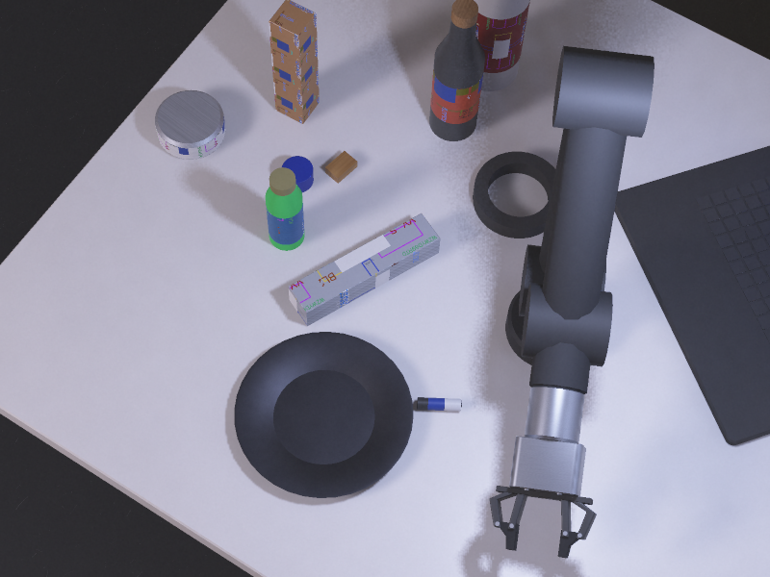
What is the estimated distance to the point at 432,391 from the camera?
5.671 feet

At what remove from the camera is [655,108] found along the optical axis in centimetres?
191.2

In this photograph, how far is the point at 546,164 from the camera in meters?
1.842

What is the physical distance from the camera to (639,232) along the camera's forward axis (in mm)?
1816

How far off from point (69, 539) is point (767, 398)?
1349mm

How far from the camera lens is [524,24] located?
1.824 meters

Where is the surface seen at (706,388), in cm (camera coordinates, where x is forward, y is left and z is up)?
(172.4, -37.0, -11.4)

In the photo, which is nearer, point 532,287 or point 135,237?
point 532,287

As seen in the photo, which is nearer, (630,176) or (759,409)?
(759,409)

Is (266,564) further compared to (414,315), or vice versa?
(414,315)

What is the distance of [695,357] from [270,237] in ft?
1.703

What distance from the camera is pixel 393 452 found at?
5.509 ft

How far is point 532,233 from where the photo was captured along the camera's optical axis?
5.953 ft

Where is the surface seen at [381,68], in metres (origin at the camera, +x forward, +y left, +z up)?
(1.931, 0.004, 0.283)

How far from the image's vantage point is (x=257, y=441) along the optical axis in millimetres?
1684

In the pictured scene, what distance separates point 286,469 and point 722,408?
0.501 m

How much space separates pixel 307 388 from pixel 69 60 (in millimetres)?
1544
